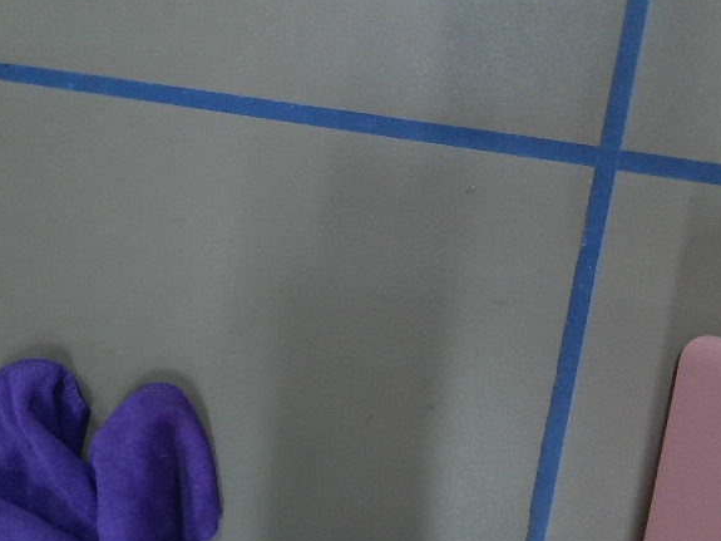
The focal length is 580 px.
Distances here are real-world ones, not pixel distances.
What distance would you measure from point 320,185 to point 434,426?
0.137 meters

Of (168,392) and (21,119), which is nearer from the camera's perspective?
(168,392)

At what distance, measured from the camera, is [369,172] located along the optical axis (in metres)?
0.297

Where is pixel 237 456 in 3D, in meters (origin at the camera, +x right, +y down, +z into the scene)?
(-0.066, 0.100, 0.316)

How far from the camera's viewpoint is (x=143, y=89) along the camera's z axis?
316mm

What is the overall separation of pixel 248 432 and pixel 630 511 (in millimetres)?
197

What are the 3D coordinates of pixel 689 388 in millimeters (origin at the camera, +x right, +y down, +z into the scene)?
(145, 52, 251)

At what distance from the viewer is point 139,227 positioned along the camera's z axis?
1.049ft

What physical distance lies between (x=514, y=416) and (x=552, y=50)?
0.181 meters

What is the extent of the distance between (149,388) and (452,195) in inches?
7.31

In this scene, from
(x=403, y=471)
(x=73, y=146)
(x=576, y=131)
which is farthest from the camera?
(x=73, y=146)

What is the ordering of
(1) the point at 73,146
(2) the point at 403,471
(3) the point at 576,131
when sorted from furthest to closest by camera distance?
(1) the point at 73,146 > (2) the point at 403,471 > (3) the point at 576,131

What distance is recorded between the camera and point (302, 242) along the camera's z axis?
0.304 m

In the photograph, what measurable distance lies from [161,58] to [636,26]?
0.243m

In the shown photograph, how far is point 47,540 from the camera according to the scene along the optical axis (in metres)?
0.293

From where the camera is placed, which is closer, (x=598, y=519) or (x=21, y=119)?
(x=598, y=519)

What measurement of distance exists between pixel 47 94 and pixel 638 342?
34.0 centimetres

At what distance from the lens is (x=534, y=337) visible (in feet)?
0.938

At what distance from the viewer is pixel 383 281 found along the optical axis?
0.977ft

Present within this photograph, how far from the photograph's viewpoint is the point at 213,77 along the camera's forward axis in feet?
1.014

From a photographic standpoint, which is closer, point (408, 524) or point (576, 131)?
point (576, 131)

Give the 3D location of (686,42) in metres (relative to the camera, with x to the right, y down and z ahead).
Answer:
(0.154, -0.108, 0.268)

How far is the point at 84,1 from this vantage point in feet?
1.051
